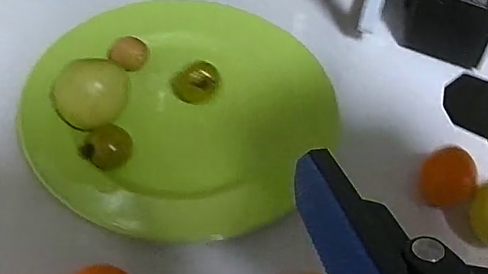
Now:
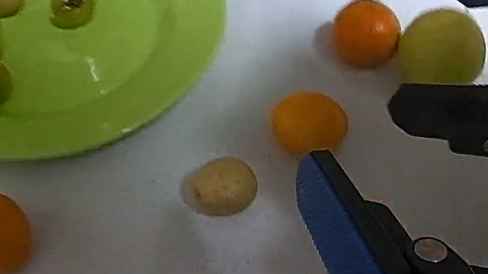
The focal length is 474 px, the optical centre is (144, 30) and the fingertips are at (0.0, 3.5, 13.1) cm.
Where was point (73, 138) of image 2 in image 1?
[186, 224]
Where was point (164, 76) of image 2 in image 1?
[278, 182]
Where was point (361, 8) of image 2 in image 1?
[451, 156]
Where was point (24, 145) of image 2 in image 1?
[139, 220]
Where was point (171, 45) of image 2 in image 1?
[286, 149]
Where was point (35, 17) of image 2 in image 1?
[158, 81]
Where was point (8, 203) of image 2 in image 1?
out of view
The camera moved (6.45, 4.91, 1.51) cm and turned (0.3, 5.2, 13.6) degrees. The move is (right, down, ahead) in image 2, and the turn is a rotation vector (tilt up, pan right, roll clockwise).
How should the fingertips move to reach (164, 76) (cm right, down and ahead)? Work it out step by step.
Same point in image 1: (278, 182)
Lens distortion: too large to triangulate
Depth ≈ 25.9 cm
Right of the camera = (x − centre x) × depth ÷ focal length = (164 − 144) × 25.9 ÷ 474 = 1.1 cm
Down from the camera = (y − centre y) × depth ÷ focal length = (76 − 30) × 25.9 ÷ 474 = 2.5 cm
Offset = (right, down, depth) − fingertips = (1.1, 2.5, 25.9) − (0.0, 3.5, 13.1) = (1.1, -1.0, 12.8) cm
Between the fingers? no
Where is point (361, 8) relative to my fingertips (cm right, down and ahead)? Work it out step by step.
Same point in image 1: (451, 156)
Lens distortion: too large to triangulate
Depth ≈ 24.8 cm
Right of the camera ≈ 12.2 cm
Down from the camera ≈ -1.2 cm
Offset = (right, down, depth) − fingertips = (12.2, -1.2, 24.8) − (0.0, 3.5, 13.1) = (12.2, -4.7, 11.7) cm
Between the fingers? no
